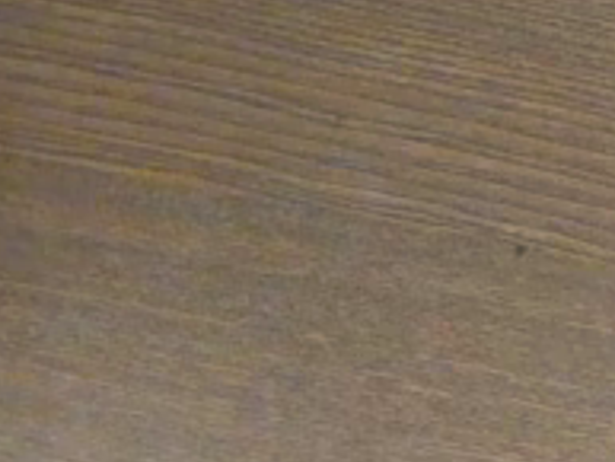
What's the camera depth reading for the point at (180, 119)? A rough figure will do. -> about 370 millimeters
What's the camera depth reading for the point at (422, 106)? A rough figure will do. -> about 356 millimeters
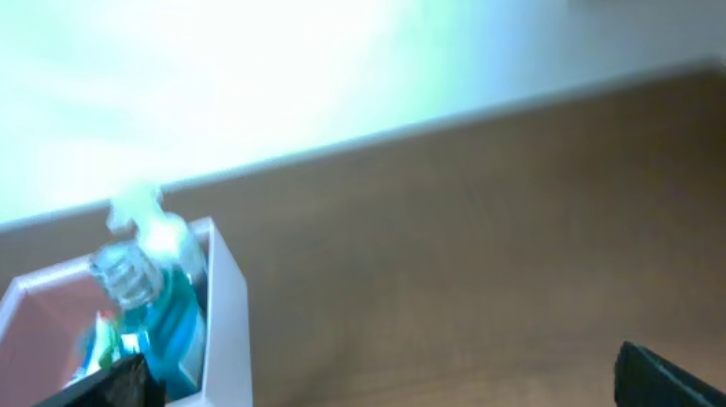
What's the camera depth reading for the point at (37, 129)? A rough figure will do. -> about 618 millimeters
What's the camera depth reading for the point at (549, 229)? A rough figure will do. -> about 453 millimeters
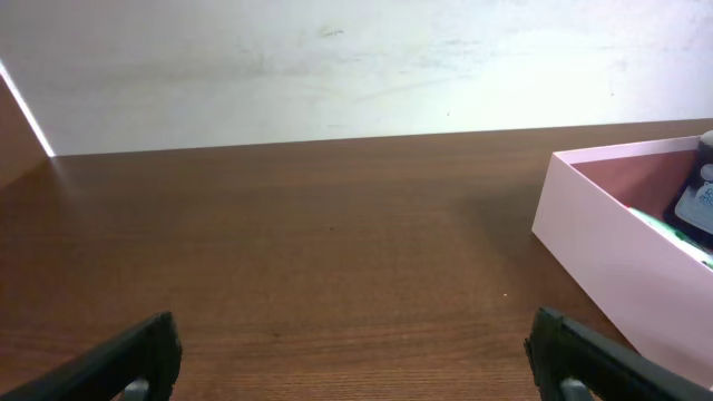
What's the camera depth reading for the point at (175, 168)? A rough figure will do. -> about 569 millimeters
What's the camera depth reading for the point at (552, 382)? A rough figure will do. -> about 85 millimeters
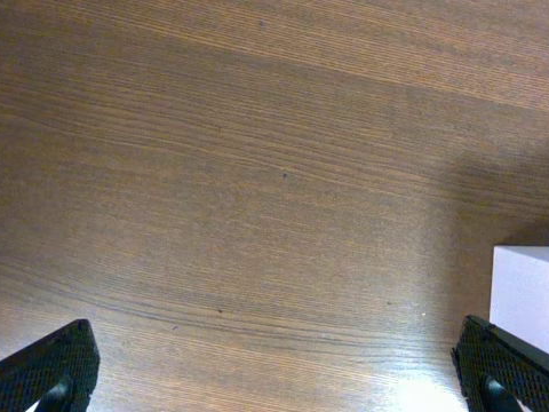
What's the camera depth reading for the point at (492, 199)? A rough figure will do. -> about 353 millimeters
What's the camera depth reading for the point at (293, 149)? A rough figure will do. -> about 352 millimeters
